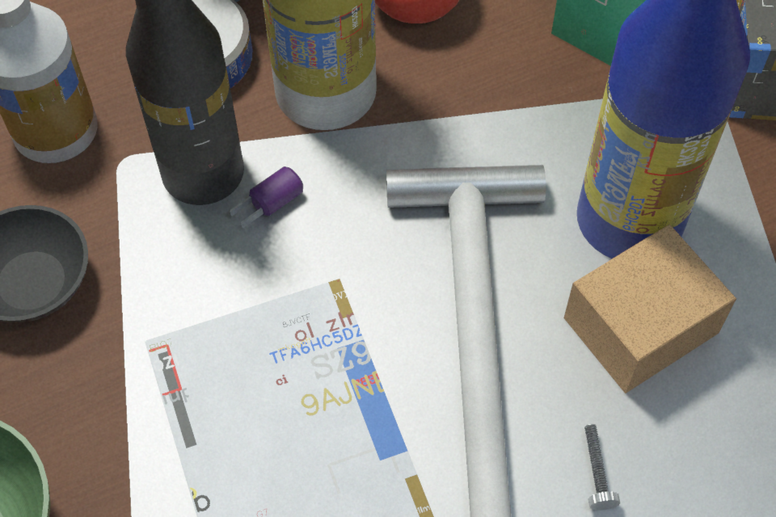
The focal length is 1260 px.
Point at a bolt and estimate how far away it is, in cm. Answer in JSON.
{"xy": [599, 474], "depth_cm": 77.8}
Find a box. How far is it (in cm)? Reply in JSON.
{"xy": [647, 308], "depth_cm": 79.2}
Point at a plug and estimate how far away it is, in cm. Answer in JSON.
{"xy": [272, 194], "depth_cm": 87.3}
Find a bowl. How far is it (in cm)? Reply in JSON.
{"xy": [39, 262], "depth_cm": 86.5}
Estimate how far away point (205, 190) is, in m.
0.88
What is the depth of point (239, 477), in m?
0.78
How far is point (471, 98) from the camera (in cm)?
93.8
